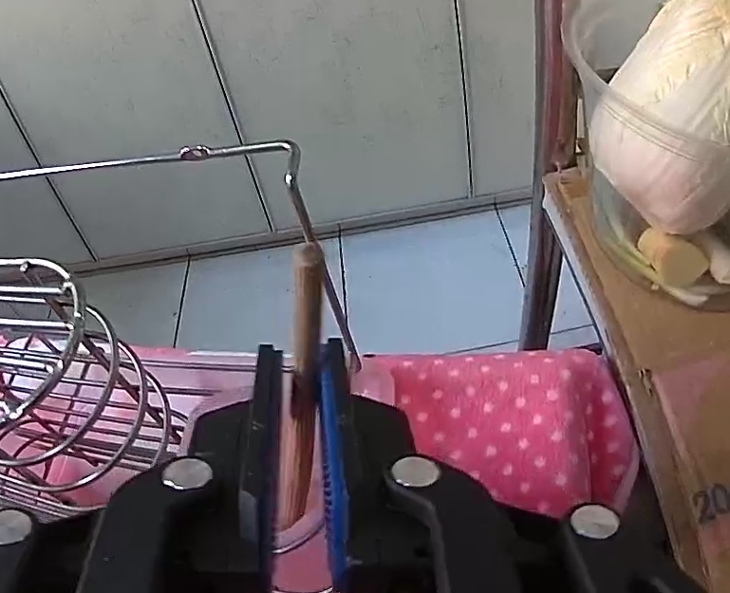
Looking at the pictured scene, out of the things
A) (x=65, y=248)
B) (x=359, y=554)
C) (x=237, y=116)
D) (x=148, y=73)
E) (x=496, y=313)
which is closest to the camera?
(x=359, y=554)

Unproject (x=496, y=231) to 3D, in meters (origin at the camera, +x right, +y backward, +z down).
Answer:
(0.263, -1.149, -0.126)

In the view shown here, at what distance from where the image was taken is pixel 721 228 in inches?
13.04

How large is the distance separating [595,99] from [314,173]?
0.748 meters

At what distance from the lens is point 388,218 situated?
1.140 m

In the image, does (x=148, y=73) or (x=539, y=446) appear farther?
(x=148, y=73)

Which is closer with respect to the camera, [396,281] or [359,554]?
[359,554]

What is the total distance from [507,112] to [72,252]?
92.5 centimetres

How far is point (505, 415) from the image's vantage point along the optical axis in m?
0.354

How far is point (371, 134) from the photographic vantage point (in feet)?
3.230

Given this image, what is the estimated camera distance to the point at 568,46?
0.329 meters

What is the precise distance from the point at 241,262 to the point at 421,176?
0.403m

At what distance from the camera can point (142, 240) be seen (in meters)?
1.128

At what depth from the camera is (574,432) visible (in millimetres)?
338

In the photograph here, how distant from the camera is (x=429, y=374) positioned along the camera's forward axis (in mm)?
382

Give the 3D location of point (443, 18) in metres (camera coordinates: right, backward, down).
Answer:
(0.131, -0.828, -0.424)

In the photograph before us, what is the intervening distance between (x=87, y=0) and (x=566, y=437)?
0.859 meters

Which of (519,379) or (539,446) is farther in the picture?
(519,379)

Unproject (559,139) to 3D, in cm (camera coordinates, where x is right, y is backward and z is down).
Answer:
(16.5, -45.8, -12.5)

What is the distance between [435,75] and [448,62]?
3.2 centimetres

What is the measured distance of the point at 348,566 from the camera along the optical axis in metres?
0.070

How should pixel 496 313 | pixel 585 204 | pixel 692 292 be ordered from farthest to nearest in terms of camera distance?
1. pixel 496 313
2. pixel 585 204
3. pixel 692 292

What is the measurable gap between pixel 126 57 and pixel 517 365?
2.556 ft
